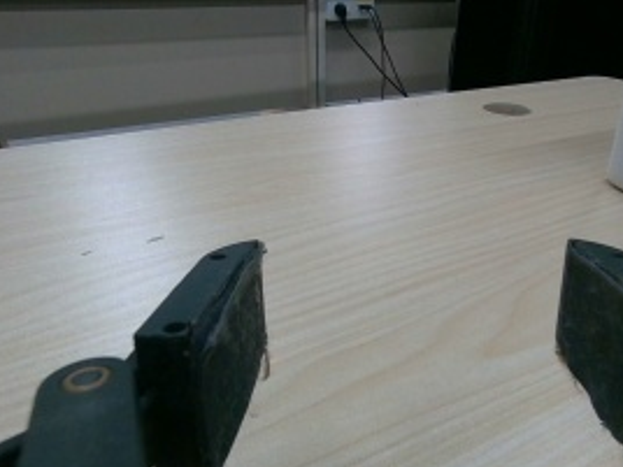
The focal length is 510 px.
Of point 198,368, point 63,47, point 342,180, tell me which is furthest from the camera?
point 63,47

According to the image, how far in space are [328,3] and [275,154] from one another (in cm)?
136.1

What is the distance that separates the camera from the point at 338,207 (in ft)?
0.994

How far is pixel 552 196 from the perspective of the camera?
311 mm

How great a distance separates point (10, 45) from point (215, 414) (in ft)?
4.907

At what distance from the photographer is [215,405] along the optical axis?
7.3 centimetres

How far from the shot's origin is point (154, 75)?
146.8 cm

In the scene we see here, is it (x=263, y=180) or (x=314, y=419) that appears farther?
(x=263, y=180)

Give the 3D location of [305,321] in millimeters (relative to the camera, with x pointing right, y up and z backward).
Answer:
(-2, -36, -210)

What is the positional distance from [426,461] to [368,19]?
168.6cm

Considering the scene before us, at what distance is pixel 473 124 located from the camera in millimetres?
449

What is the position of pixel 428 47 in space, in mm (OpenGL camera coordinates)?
(426, 675, -1793)

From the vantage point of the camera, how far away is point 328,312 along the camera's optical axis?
0.215 m

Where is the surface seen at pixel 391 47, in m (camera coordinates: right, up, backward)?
(0.280, 0.646, -1.733)

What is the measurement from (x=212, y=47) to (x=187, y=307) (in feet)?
5.077

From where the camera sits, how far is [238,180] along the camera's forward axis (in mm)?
344

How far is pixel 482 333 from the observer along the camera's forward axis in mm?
198

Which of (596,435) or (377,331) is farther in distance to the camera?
(377,331)

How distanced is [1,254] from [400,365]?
8.10 inches

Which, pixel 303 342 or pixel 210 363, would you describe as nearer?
pixel 210 363

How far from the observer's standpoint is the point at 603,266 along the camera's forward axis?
8.1 centimetres

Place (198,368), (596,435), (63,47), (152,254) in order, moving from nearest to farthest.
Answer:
1. (198,368)
2. (596,435)
3. (152,254)
4. (63,47)

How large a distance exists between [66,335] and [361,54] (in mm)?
1647
